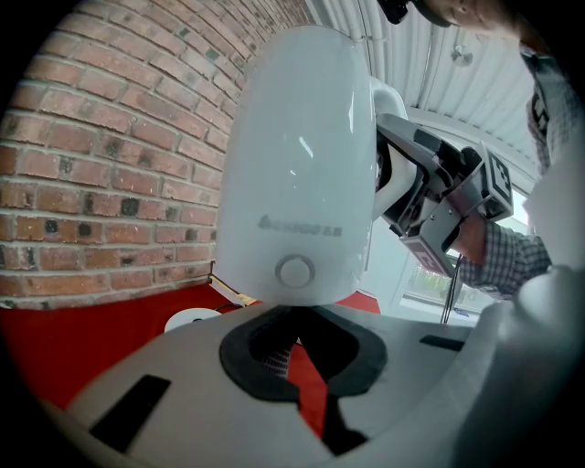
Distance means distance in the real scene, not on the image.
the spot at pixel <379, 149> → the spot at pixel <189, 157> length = 418 mm.
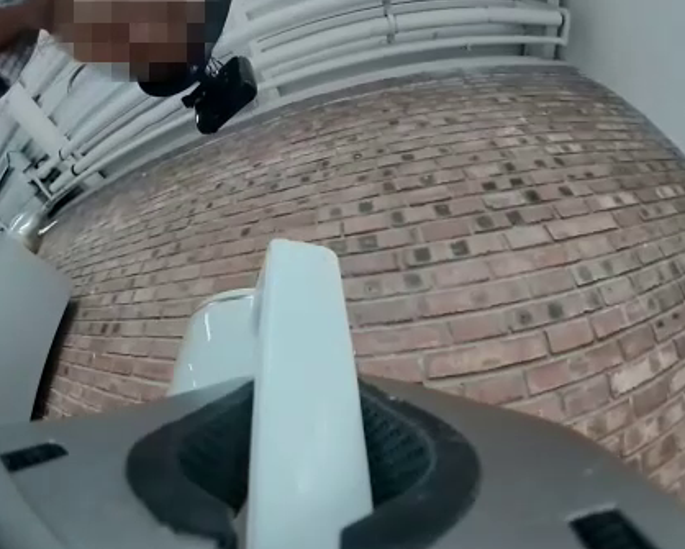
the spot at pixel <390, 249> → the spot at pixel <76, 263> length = 1566 mm.
